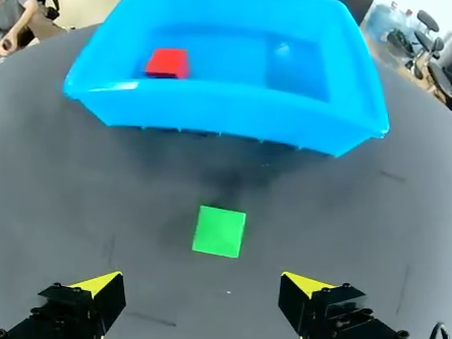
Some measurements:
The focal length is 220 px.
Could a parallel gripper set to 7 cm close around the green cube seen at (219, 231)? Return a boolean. true
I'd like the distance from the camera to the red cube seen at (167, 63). The camera is 15.2 cm from the red cube seen at (167, 63).
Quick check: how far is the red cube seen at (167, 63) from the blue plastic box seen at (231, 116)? The distance is about 7.8 cm.
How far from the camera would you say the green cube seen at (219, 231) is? About 13.8 cm from the camera.
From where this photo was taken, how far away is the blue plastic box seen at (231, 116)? Maybe 14.0 cm.
